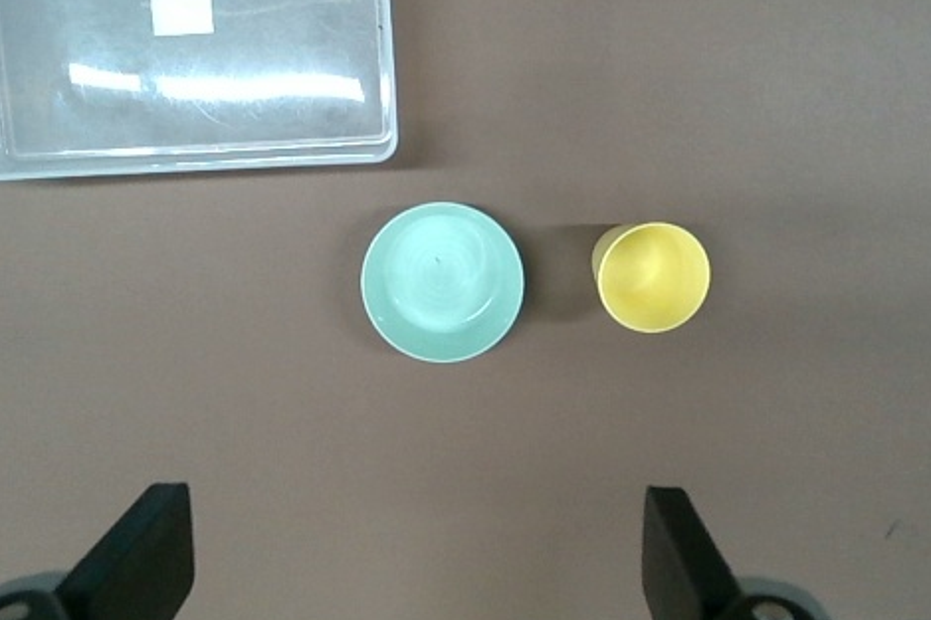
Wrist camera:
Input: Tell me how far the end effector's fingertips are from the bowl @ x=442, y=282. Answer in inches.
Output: 17.6
